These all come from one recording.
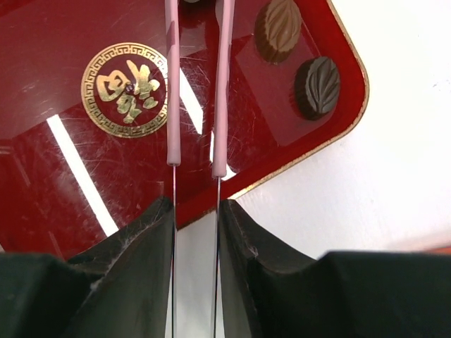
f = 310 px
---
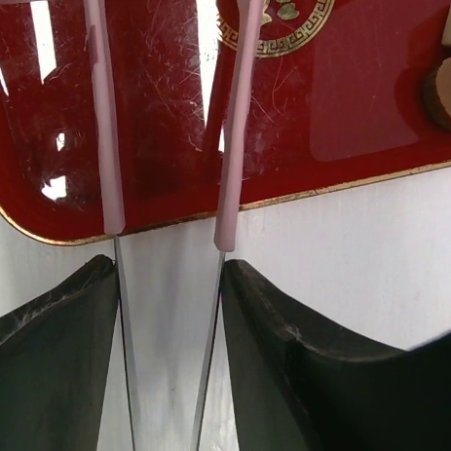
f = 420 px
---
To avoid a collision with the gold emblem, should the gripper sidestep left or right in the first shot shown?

Right.

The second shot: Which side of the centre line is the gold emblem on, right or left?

Right.

